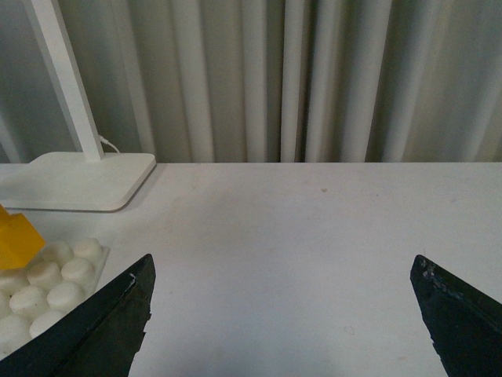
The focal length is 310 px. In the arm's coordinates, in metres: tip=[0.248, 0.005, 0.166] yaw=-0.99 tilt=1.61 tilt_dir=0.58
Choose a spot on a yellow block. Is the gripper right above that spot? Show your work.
Yellow block: at (16, 236)
Spot straight below the gripper: below the image
Offset right in the image ≈ -0.203 m
Offset up in the image ≈ 0.128 m
Image right, in the arm's axes = (cos(yaw), sin(yaw)) = (cos(-0.99), sin(-0.99)) = (0.549, -0.836)
Image up, in the arm's axes = (-sin(yaw), cos(yaw)) = (0.836, 0.549)
Move = offset right × image right + offset up × image up = -0.203 × (0.549, -0.836) + 0.128 × (0.836, 0.549) = (-0.004, 0.240) m
Target = tip + move = (0.248, 0.005) + (-0.004, 0.240) = (0.244, 0.245) m
Distance to move = √((-0.004)² + 0.240²) = 0.240 m
Lined up (within 0.02 m)? 0.240 ≥ 0.02, so no
